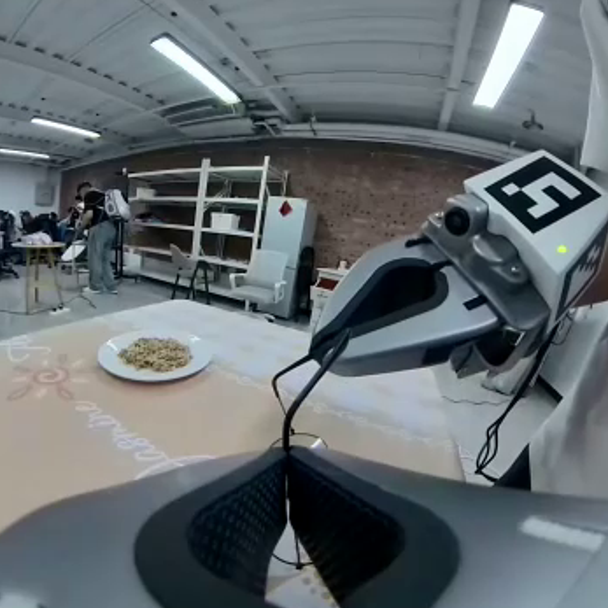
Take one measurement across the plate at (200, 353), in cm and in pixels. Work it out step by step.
Physical size: about 15.3 cm
Edge pixels: (98, 355), (211, 355)
Size in the image = 211 - 98 = 113 px
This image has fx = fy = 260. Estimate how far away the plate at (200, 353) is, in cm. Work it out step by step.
Depth = focal length * physical size / size in the image = 260 * 15.3 / 113 = 35.2 cm
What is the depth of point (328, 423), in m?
0.275
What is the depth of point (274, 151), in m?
3.606
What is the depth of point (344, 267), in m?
3.569
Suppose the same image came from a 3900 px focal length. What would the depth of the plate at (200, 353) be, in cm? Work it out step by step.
Depth = focal length * physical size / size in the image = 3900 * 15.3 / 113 = 528.1 cm
